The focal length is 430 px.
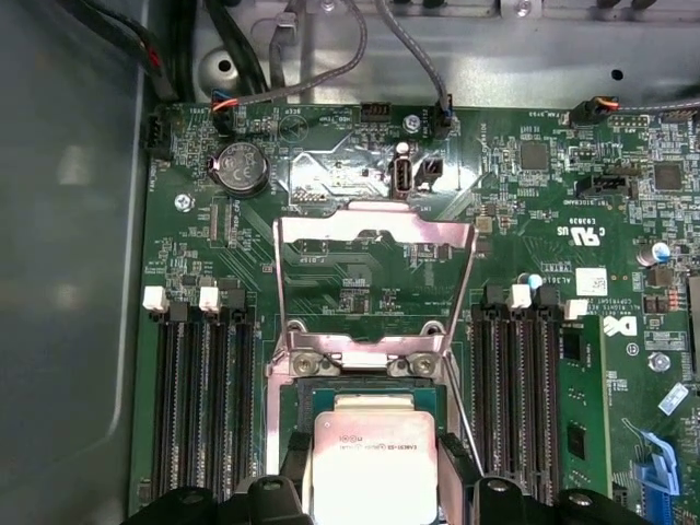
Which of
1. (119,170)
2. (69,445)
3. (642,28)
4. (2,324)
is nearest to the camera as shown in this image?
(2,324)

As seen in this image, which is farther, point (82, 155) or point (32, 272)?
point (82, 155)

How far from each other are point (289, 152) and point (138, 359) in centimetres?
10.3

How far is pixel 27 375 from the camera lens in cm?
11.7

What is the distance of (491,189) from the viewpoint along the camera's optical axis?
182mm

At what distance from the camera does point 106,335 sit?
0.512 feet

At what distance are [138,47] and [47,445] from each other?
131 millimetres

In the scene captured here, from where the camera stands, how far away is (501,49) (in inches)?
7.99

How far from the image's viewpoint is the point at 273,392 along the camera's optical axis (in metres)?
0.17

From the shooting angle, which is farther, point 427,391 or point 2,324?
point 427,391

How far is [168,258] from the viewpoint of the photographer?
0.578 ft

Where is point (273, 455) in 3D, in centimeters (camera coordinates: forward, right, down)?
(16.7, -3.0, 7.3)

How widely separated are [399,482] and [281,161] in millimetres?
129

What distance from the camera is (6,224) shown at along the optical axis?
108 millimetres

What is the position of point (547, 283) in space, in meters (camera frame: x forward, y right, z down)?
(0.163, 0.074, 0.006)

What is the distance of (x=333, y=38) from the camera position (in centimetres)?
20.3

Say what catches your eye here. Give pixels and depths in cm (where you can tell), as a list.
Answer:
- chip [372,465]: 13.7 cm
- green board [329,143]: 18.3 cm
- flipped-up cover [377,226]

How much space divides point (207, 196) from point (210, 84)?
60 millimetres
